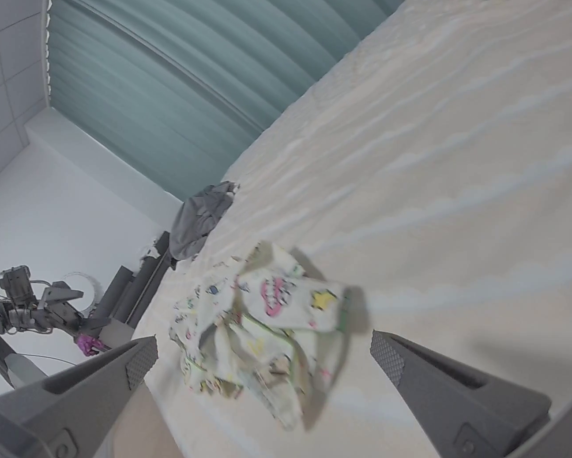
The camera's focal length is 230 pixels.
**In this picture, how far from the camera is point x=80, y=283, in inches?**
76.9 inches

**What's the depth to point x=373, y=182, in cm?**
26.6 centimetres

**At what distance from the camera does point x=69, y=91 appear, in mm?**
1610 millimetres

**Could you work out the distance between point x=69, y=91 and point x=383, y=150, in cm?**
318.7 centimetres

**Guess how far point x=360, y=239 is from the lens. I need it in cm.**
23.3 centimetres

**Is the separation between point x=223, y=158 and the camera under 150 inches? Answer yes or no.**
yes

